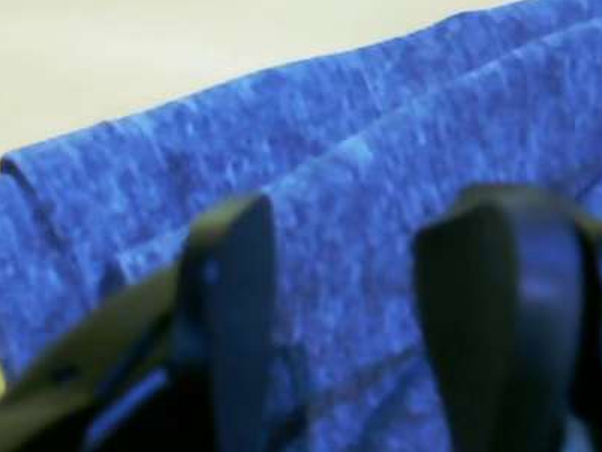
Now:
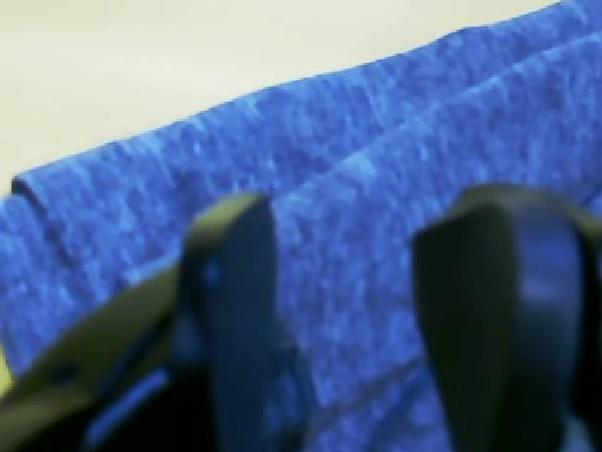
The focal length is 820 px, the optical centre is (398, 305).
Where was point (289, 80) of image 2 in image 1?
[285, 62]
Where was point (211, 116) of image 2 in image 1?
[205, 97]
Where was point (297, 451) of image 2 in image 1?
[289, 438]
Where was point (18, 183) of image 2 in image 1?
[7, 161]
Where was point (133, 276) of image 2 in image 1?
[123, 259]
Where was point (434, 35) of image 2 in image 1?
[431, 19]
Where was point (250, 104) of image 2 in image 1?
[245, 86]
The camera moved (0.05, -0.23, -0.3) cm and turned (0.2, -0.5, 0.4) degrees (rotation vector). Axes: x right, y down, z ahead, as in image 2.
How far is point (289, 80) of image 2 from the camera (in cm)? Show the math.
In image 1: (285, 62)
Lens distortion: small
With the camera's turn undone = (285, 62) rotated by (-0.2, 0.5, -0.4) degrees = (291, 66)
Disparity in y = 66 - 80 = -14 px
Pixels from centre = 66 - 305 = -239 px
Depth = (focal length × move down - pixels from centre × move ahead) / disparity = (820 × (-0.23) - (-239) × (-0.3)) / (-14) = (-188.6 - 71.7) / (-14) = -260.3 / (-14) = 18.6 cm
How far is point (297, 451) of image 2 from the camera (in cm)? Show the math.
In image 1: (289, 438)
Lens distortion: small
With the camera's turn undone = (289, 438) rotated by (-0.2, 0.5, -0.4) degrees = (297, 442)
Disparity in y = 442 - 451 = -9 px, too small to triangulate
Depth ≈ 16.8 cm
